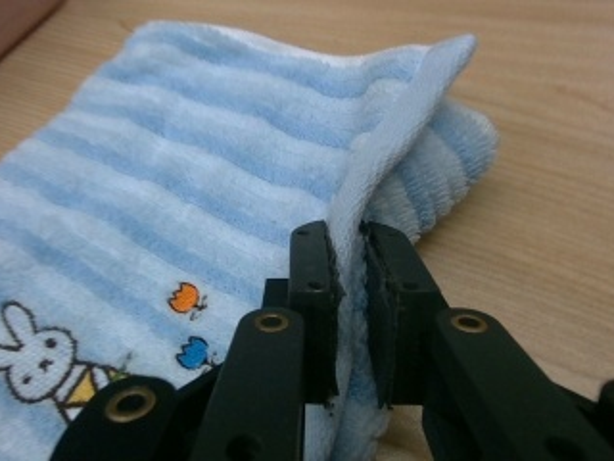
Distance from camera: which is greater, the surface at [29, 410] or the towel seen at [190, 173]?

The towel seen at [190, 173].

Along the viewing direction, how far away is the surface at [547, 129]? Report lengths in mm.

137 mm.

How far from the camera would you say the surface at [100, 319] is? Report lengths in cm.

11.4 cm.

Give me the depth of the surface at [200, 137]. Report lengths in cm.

14.0 cm.

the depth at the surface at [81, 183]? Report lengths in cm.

13.5 cm.

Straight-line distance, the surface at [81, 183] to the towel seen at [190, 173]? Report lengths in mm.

36 mm.

